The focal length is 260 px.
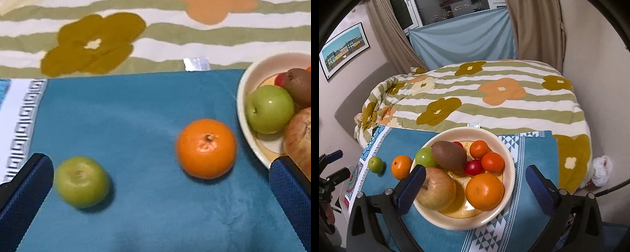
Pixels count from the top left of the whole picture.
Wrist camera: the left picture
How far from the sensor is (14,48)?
2.165 ft

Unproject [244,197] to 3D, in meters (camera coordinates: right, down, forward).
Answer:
(0.091, 0.077, 0.249)

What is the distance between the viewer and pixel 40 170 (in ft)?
0.32

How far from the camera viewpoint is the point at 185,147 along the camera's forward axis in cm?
23.9

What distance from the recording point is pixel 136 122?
0.995 ft

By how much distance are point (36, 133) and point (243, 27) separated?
0.60 m

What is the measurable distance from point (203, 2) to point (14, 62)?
0.59 m

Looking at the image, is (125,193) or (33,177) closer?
(33,177)

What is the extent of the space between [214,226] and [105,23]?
0.61 meters

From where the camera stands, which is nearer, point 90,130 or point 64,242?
point 64,242

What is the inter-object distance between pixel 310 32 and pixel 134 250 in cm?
71.2

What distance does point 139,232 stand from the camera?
9.42 inches

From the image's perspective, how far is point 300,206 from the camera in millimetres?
81

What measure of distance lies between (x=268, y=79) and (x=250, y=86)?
4.1 cm

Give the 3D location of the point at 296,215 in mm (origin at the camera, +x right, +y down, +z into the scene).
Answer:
(53, 37, 83)

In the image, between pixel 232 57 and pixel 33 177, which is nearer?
pixel 33 177

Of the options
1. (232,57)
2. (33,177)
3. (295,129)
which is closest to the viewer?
(33,177)

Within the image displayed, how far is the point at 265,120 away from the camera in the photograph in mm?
247

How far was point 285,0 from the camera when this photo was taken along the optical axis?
69.0 cm

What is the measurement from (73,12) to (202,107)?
0.61m

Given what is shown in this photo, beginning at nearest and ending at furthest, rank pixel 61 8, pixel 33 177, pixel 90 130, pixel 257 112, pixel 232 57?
pixel 33 177, pixel 257 112, pixel 90 130, pixel 232 57, pixel 61 8

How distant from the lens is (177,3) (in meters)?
0.70

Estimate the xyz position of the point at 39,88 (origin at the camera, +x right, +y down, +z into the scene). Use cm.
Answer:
(-16.6, -4.8, 33.6)
